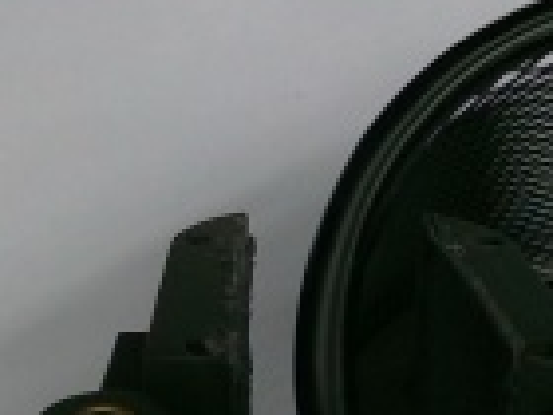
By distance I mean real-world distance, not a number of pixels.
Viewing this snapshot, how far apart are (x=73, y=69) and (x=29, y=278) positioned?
57 mm

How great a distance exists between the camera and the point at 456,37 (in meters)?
0.219

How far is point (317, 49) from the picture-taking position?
0.718 ft

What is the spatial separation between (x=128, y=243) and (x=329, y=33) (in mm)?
74

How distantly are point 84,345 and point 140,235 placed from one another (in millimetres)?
29

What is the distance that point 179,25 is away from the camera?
0.223 m

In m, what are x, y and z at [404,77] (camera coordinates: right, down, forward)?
(0.032, -0.032, 0.215)

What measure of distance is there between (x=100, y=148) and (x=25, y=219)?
0.082 ft

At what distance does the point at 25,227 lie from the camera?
0.201 m

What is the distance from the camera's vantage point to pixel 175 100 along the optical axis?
0.214 metres

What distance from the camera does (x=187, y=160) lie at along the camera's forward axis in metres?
0.207

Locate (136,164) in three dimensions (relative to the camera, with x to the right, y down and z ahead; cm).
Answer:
(-3.4, -1.0, 20.7)

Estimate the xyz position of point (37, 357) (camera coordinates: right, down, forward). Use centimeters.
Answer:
(-5.3, 3.3, 18.8)

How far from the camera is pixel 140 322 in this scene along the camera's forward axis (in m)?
0.191

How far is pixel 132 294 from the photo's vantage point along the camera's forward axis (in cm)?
19.3

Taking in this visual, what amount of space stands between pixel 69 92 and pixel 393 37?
0.083 m

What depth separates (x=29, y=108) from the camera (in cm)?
21.4
